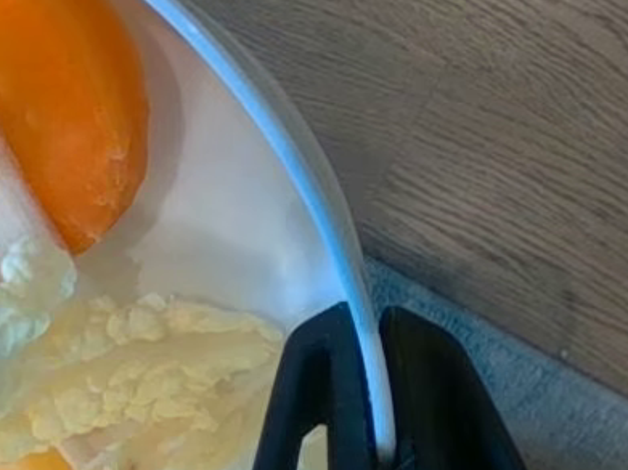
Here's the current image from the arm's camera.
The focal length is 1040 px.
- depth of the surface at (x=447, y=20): 682 millimetres
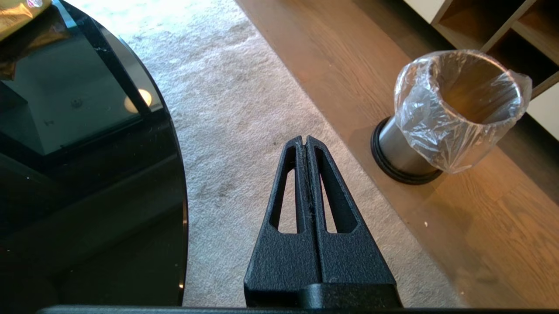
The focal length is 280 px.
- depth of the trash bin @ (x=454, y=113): 547 millimetres
